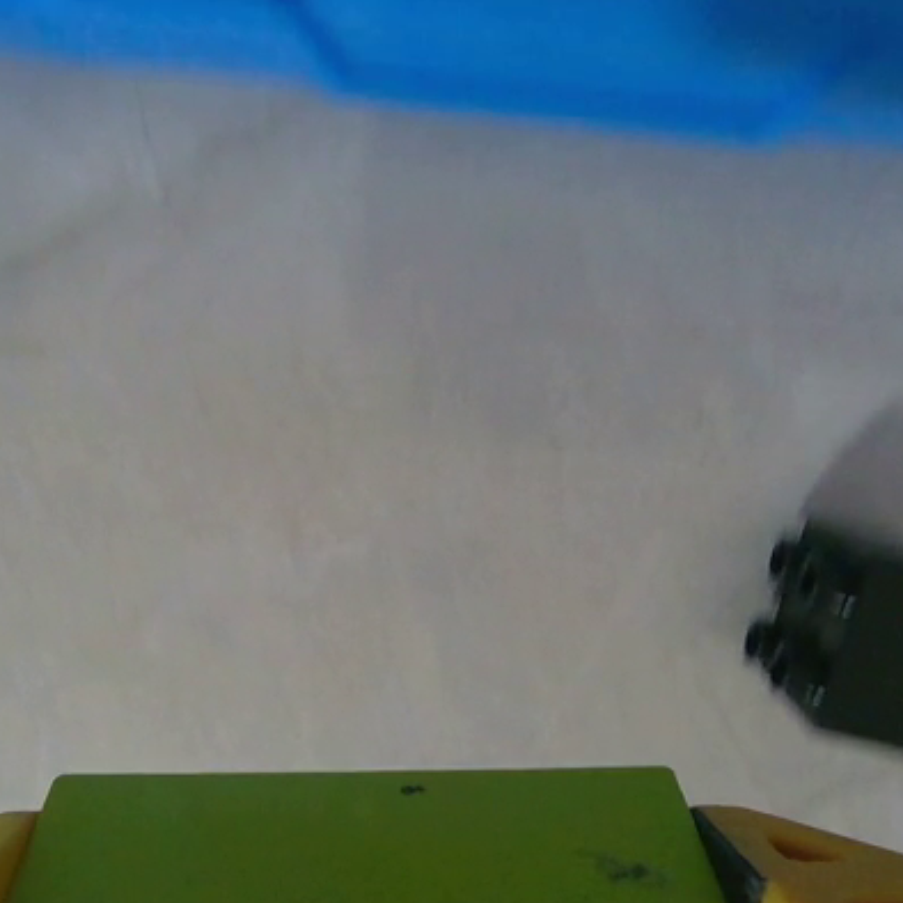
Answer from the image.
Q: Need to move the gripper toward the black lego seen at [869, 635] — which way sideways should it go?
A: right
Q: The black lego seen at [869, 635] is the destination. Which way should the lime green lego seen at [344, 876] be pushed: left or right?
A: right
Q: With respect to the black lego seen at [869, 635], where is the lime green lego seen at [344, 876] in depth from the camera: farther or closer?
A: closer
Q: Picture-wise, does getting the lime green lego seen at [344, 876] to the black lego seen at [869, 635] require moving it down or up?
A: up
